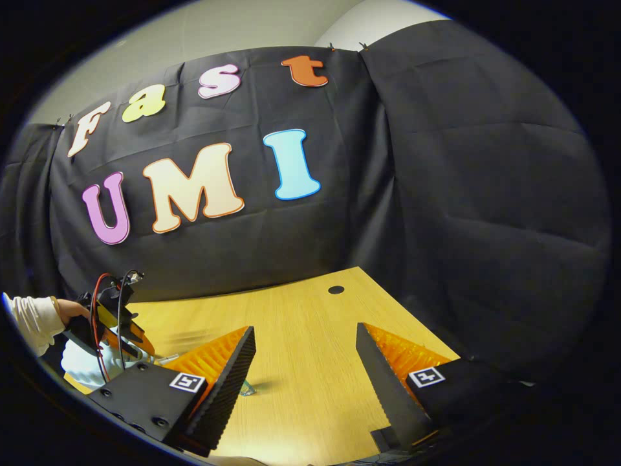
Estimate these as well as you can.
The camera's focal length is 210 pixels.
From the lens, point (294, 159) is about 0.771 m away.
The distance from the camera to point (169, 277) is 0.686 m.
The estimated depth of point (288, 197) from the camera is 0.772 m.
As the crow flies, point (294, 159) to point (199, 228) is 0.463 m.
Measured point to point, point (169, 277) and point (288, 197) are 0.607 m apart.
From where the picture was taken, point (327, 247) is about 0.843 m away.
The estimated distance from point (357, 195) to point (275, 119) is 0.509 m.
